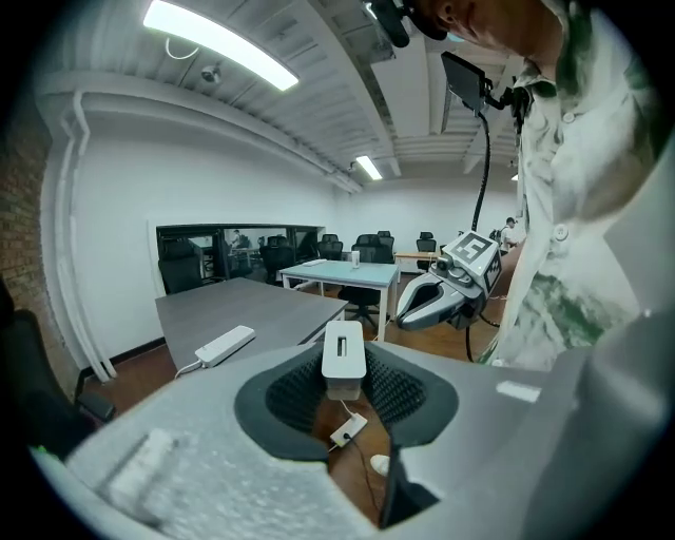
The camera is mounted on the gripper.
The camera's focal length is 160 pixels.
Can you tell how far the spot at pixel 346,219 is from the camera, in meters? 4.300
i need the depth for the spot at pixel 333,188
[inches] 162.0
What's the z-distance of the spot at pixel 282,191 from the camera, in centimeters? 260.2
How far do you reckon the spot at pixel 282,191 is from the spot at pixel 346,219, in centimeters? 209.4
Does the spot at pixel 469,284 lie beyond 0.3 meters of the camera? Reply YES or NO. NO
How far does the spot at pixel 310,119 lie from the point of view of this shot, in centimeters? 183.8
